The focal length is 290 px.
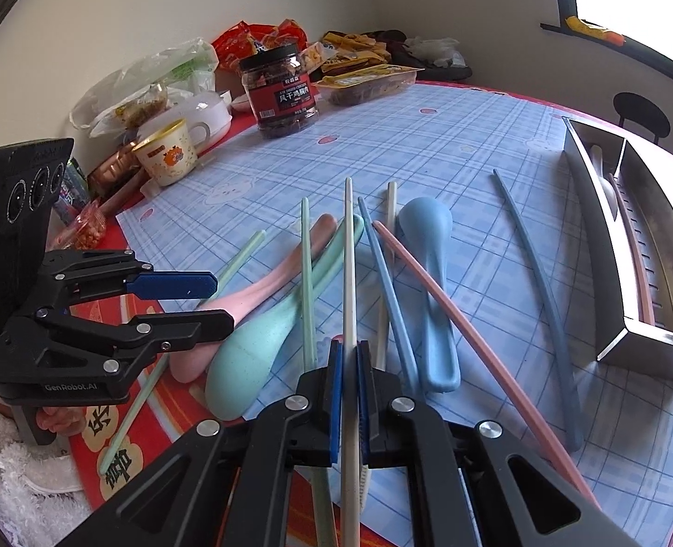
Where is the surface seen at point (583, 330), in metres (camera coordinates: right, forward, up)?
(0.135, 0.111, -0.031)

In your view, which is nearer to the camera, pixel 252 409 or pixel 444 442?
pixel 444 442

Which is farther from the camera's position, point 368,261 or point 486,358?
point 368,261

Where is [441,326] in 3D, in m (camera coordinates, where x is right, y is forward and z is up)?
(0.051, 0.132, -0.026)

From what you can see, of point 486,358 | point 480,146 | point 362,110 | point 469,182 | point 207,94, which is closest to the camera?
point 486,358

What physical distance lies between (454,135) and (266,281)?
270 mm

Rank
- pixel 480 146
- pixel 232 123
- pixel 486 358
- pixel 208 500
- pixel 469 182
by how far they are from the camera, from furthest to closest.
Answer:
pixel 232 123
pixel 480 146
pixel 469 182
pixel 486 358
pixel 208 500

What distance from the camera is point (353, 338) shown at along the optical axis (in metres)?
0.124

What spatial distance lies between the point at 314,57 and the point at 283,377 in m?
0.957

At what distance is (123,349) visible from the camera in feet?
0.313

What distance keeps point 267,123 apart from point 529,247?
382mm

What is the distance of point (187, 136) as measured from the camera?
0.363 metres

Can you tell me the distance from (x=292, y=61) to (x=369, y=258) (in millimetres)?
340

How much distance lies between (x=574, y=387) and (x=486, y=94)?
518 millimetres

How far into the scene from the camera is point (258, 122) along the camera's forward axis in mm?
389

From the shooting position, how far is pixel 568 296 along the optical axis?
4.99 inches

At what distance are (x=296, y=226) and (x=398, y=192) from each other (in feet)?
0.291

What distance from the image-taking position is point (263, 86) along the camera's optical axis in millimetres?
337

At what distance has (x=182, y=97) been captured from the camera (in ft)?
1.631

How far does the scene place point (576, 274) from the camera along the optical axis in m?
0.134

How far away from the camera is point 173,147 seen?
0.345 meters

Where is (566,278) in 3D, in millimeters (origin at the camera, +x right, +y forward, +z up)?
(141, 135, -3)
